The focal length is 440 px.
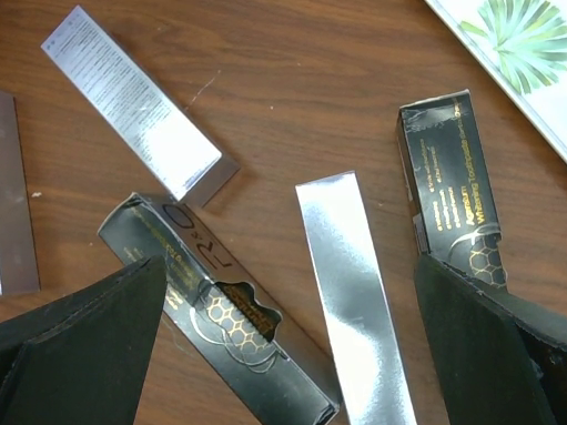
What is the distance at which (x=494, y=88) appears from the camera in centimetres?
28.6

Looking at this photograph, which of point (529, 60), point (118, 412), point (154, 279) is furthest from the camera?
point (529, 60)

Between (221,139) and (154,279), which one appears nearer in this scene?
(154,279)

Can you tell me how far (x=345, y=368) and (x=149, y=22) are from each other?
0.30 meters

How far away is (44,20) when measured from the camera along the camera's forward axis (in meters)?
0.38

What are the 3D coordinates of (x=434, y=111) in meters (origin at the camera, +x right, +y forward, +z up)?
(0.086, 0.247, 0.058)

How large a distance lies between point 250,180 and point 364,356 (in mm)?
146

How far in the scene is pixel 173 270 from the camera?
27.4 centimetres

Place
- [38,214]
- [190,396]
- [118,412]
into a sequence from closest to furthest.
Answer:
[118,412] → [190,396] → [38,214]

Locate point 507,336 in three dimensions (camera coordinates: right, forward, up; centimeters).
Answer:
(4.4, 8.5, -2.5)

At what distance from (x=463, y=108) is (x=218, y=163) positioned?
0.15 m

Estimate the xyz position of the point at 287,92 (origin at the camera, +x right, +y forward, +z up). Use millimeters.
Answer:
(3, 319, 88)

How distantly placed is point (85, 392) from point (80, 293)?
0.94 inches

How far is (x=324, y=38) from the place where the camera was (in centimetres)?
31.7

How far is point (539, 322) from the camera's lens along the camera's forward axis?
0.279 feet

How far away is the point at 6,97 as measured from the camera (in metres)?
0.37

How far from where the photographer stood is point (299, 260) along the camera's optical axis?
305 millimetres

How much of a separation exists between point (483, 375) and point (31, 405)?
9.1 centimetres

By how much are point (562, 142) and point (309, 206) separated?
16.4 centimetres

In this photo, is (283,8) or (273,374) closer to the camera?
(273,374)

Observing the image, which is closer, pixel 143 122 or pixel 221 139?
pixel 143 122

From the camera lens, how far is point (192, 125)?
0.957ft

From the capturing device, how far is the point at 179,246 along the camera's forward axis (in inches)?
10.79
